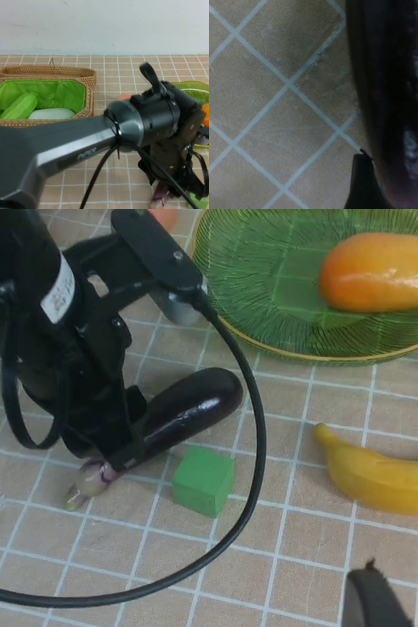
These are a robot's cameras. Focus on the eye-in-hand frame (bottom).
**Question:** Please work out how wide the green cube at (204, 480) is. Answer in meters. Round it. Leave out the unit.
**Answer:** 0.05

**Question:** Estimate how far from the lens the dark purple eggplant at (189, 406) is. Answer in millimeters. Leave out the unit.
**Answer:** 473

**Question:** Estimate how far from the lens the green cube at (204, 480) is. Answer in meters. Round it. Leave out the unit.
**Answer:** 0.44

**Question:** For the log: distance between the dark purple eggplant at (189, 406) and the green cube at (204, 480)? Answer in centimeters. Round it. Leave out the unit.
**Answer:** 7

